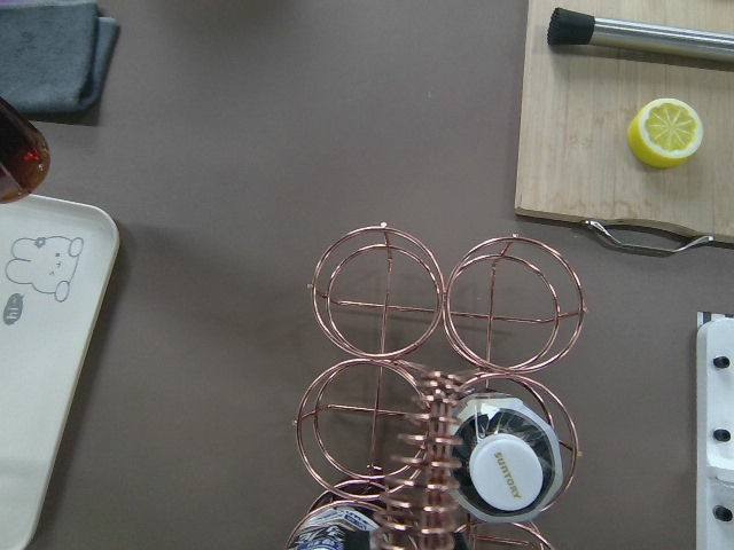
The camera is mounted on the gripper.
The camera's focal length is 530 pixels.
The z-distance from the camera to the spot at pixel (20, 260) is 18.7 inches.
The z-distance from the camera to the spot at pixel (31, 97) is 19.6 inches.
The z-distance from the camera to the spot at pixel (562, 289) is 18.8 inches.
